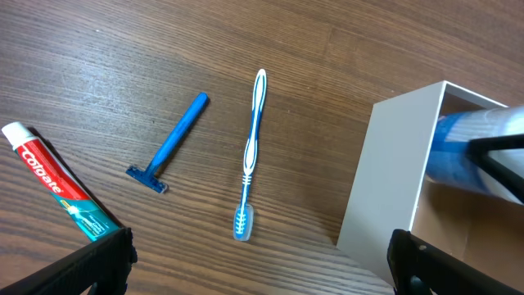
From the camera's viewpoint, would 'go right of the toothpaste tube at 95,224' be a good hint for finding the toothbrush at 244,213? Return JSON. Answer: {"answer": "yes"}
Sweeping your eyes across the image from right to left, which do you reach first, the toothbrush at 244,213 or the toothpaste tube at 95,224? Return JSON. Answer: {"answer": "the toothbrush"}
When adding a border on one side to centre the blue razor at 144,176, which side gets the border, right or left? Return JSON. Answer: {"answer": "left"}
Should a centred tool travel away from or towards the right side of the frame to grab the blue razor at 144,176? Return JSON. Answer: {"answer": "away from"}
